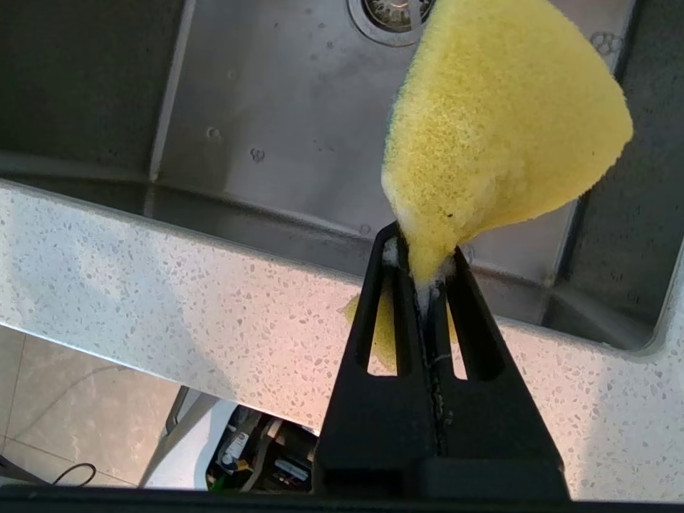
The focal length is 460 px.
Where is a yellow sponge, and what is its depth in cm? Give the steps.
Position in the image: (509, 130)
Edge pixels: (382, 171), (592, 49)
Size in the image = sqrt((592 - 382)**2 + (171 - 49)**2) = 243 px
Real size ~ 5.4 cm
Depth = focal length * real size / size in the image = 460 * 5.4 / 243 = 10.2 cm
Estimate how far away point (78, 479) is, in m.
1.351
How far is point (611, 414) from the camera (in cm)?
27.4
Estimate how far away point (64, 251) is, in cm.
32.4
